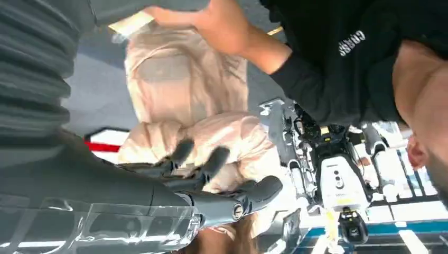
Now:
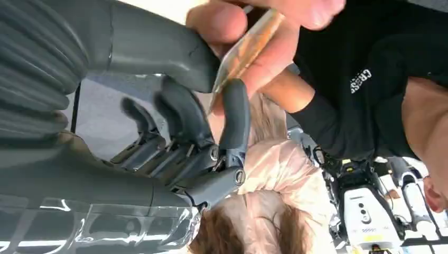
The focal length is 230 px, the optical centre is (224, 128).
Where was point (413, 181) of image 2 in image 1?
[384, 149]
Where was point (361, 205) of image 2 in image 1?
[336, 172]
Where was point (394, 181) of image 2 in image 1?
[367, 149]
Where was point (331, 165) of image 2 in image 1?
[311, 136]
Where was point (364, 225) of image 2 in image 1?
[338, 190]
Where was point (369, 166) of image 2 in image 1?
[345, 137]
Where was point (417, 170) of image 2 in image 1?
[386, 141]
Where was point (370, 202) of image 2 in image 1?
[344, 169]
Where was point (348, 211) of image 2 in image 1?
[324, 178]
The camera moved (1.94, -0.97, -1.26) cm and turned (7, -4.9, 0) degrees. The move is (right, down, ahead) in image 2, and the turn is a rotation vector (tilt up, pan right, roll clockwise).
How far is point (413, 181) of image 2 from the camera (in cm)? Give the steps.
Same point in image 1: (384, 149)
Lens distortion: small
With the camera's turn undone = (384, 149) rotated by (-7, 4.9, 0) degrees = (419, 180)
Shift in x = 419 - 413 = 6 px, too small to triangulate
Depth ≈ 154.6 cm
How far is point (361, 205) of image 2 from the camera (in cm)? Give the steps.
Same point in image 1: (336, 172)
Lens distortion: small
With the camera's turn undone = (336, 172) rotated by (-7, 4.9, 0) degrees = (366, 205)
Shift in x = 366 - 361 = 5 px, too small to triangulate
Depth ≈ 156.9 cm
